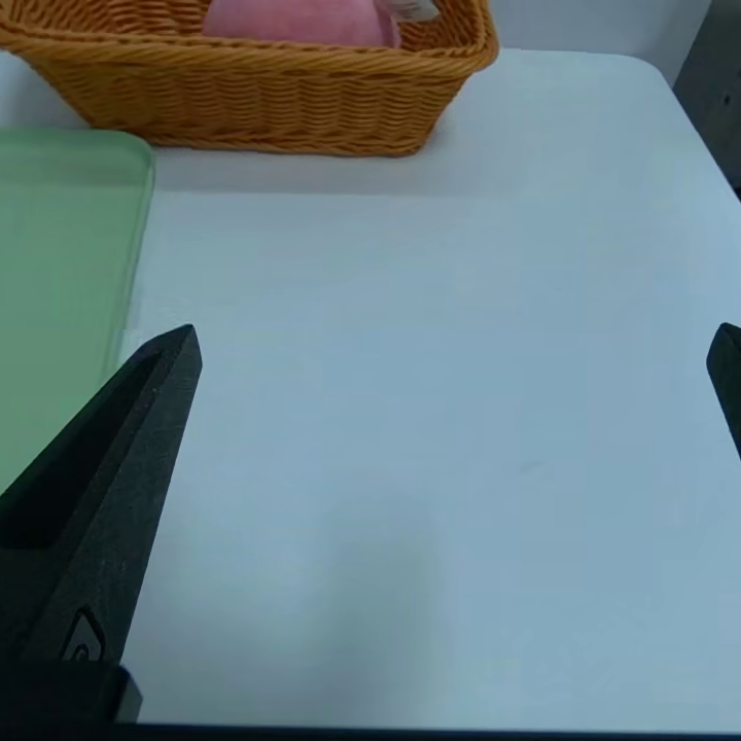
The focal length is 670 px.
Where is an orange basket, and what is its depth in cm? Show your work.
Position in the image: (185, 89)
Endpoints: (43, 77), (467, 77)
Size in pixels = 467 − 43 = 424 px
Physical size ≈ 24.7 cm
Depth = focal length × physical size ÷ size in pixels = 670 × 24.7 ÷ 424 = 39.0 cm
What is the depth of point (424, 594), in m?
0.281
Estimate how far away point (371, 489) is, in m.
0.307
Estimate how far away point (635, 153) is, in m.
0.489
